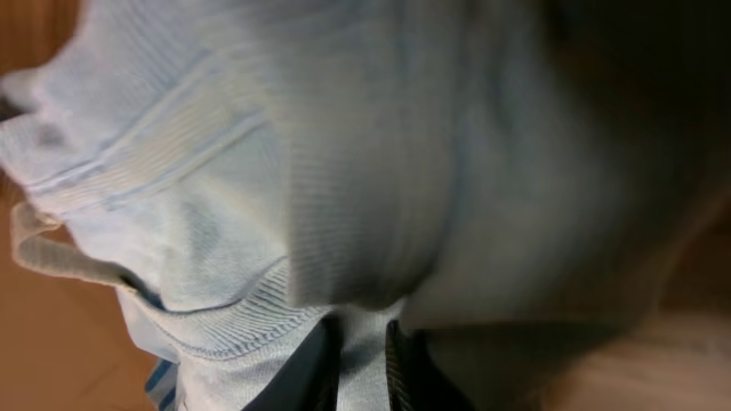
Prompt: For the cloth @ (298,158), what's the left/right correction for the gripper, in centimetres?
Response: left by 1.3 centimetres

